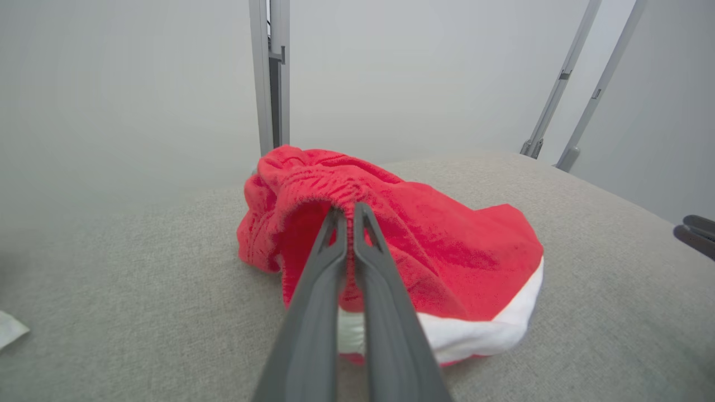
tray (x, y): Can't see any tray.
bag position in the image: Bag not visible.
true distance the garment @ <447, 245> to the surface at <426, 92>: 0.659 metres.
